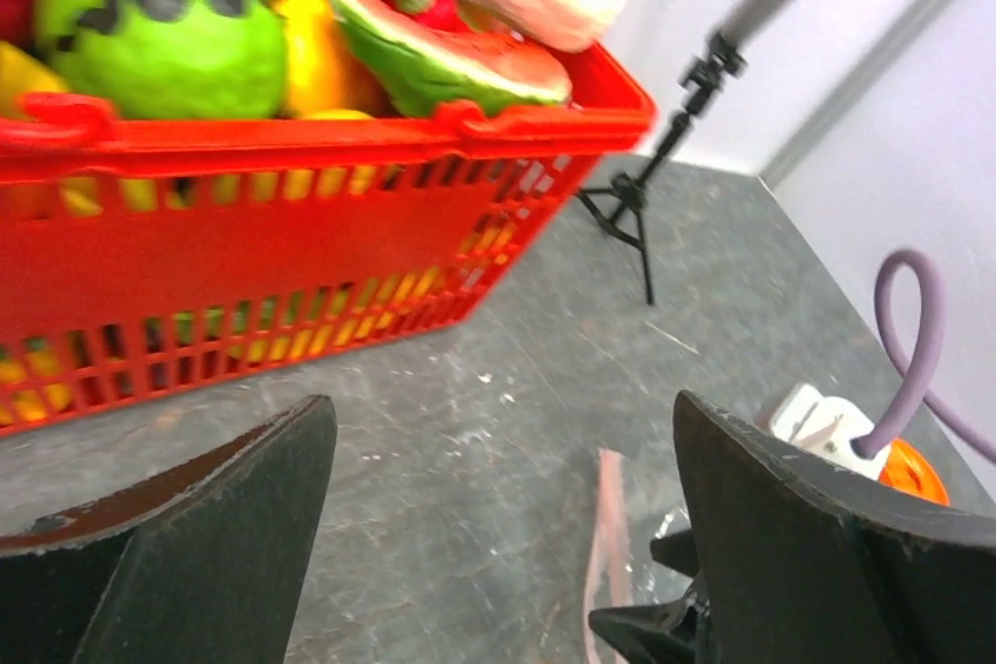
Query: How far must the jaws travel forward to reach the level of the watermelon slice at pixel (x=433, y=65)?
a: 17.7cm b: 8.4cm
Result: a: 17.7cm
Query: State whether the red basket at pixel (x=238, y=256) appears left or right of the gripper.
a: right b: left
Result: b: left
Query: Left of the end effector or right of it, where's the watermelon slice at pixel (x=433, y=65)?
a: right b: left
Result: b: left
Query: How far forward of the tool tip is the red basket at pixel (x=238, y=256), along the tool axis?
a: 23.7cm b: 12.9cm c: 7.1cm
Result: b: 12.9cm
